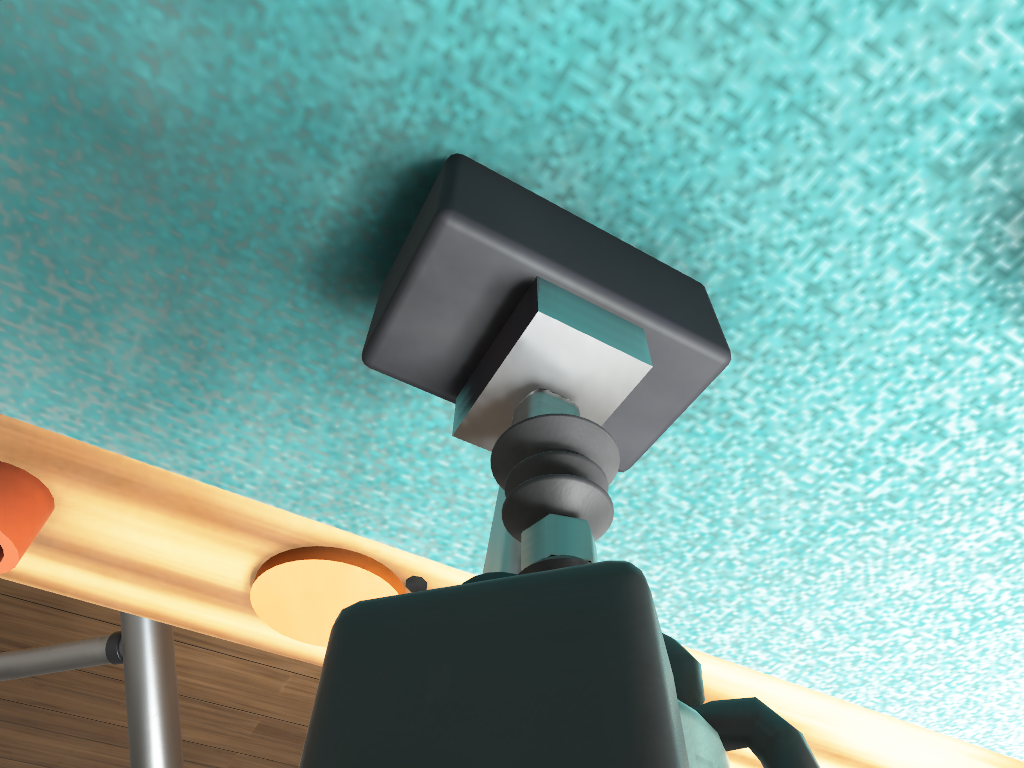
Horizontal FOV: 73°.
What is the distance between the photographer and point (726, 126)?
20.7 centimetres

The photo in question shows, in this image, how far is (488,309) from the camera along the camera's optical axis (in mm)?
199

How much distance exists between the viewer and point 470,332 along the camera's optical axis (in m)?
0.204

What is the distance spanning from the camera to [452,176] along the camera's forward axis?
0.199 meters

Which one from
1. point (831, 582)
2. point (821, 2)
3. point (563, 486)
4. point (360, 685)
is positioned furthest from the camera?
point (831, 582)

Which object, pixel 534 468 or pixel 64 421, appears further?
pixel 64 421

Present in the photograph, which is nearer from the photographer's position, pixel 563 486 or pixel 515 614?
pixel 515 614

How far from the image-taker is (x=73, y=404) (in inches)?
10.94

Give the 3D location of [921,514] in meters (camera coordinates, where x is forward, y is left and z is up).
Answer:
(0.315, -0.186, -0.059)

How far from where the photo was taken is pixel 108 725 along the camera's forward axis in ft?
6.807

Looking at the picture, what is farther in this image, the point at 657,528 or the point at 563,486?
the point at 657,528

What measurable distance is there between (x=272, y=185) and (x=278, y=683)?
199.2cm

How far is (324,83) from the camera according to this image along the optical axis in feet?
0.657

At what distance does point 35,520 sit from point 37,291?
0.125 metres

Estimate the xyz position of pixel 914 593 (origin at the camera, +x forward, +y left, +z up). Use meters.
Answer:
(0.353, -0.204, -0.106)

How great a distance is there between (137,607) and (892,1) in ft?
1.402

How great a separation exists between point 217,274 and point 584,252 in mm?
128

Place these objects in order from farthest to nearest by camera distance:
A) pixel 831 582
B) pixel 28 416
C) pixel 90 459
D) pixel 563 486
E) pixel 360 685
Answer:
pixel 831 582 > pixel 90 459 > pixel 28 416 > pixel 563 486 > pixel 360 685

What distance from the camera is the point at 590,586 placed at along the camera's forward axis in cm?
6.3

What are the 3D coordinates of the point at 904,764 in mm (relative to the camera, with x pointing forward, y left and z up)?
(494, -279, -271)

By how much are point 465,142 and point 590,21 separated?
4.9 centimetres

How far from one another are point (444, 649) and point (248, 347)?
0.221 metres

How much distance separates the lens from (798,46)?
0.193 m
